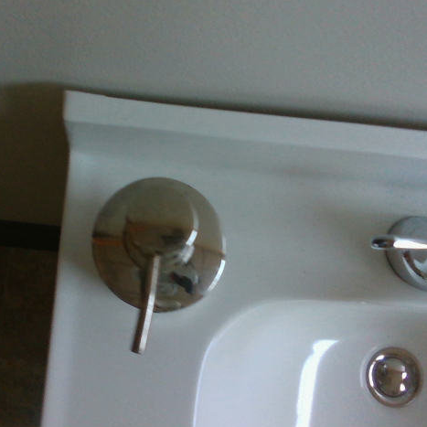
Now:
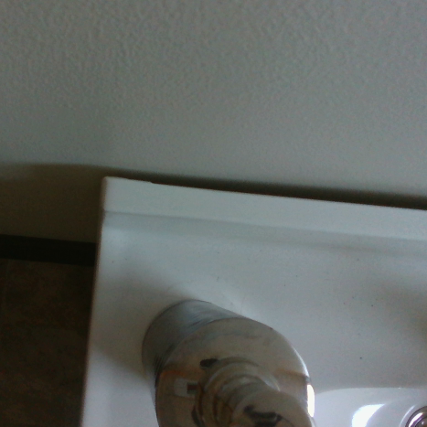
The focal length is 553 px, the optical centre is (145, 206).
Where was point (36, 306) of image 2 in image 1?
[36, 293]
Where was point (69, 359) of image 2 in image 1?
hidden
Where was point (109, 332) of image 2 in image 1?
[76, 244]
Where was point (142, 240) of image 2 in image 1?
[107, 164]
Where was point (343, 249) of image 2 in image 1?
[287, 172]
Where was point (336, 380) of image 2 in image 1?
[281, 290]
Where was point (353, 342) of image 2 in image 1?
[297, 256]
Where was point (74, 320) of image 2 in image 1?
hidden
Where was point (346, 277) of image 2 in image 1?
[292, 199]
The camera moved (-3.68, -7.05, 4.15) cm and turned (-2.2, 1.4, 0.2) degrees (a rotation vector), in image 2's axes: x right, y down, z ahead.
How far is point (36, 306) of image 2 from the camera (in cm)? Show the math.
Match in image 1: (36, 293)
Lens distortion: small
With the camera's turn undone = (36, 293) rotated by (2.2, -1.4, -0.2) degrees = (23, 272)
Disparity in y = 272 - 306 = -34 px
Pixels from centre = 272 - 206 = 66 px
Depth = (focal length × move down - pixels from centre × move ahead) / disparity = (553 × (-7.05) - 66 × 4.15) / (-34) = (-3898.65 - 273.9) / (-34) = -4172.55 / (-34) = 122.7 cm
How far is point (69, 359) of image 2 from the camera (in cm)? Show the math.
Match in image 1: hidden, so can't triangulate
Depth by eye ≈ 119.5 cm
